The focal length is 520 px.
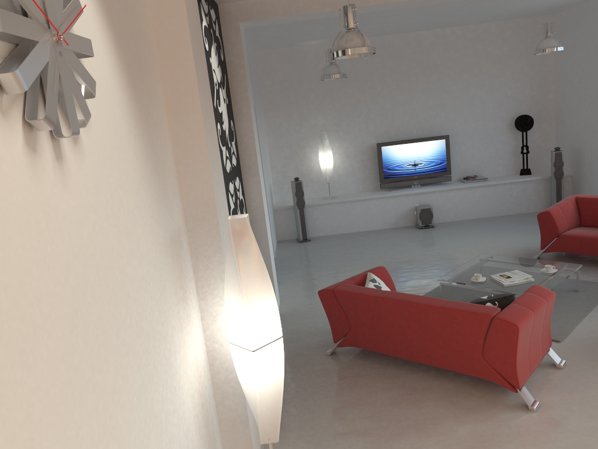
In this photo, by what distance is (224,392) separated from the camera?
3316 millimetres

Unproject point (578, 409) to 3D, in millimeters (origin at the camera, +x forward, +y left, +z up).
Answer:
(3703, -1998, -1321)

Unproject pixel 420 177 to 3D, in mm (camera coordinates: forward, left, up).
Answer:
(9871, -2321, 896)

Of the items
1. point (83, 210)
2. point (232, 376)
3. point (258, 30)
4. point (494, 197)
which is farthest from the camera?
point (494, 197)

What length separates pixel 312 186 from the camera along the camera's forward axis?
1018 centimetres

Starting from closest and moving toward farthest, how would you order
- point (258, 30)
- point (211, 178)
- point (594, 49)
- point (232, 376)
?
point (211, 178) → point (232, 376) → point (258, 30) → point (594, 49)

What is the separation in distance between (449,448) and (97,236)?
9.08ft

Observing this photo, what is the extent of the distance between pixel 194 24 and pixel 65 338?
2123mm

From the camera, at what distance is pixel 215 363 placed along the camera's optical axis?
327 centimetres

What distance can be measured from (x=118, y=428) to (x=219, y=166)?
1.84m

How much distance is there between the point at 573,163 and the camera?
9.37 meters

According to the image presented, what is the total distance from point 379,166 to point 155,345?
7990 millimetres

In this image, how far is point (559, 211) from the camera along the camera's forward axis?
268 inches

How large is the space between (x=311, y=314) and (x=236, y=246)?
11.1 ft

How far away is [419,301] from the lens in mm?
4090

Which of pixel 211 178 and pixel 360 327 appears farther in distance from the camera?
pixel 360 327

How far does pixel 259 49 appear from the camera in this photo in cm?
938

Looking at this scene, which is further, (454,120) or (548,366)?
(454,120)

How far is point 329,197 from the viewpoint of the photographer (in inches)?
393

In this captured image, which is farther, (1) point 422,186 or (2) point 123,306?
(1) point 422,186

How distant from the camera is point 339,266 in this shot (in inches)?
304

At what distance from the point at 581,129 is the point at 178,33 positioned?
8267mm

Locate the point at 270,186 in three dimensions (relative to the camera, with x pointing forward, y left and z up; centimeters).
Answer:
(950, 53, 70)
